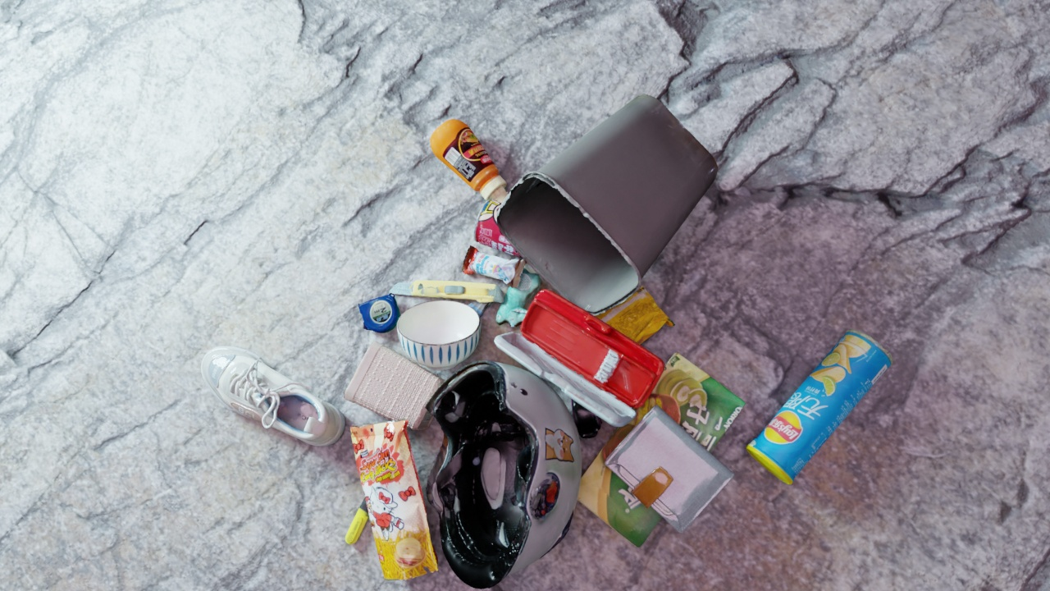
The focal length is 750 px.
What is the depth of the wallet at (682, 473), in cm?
94.9
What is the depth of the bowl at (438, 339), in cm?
106.1
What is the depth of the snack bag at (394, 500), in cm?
101.7
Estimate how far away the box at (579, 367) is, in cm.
96.8
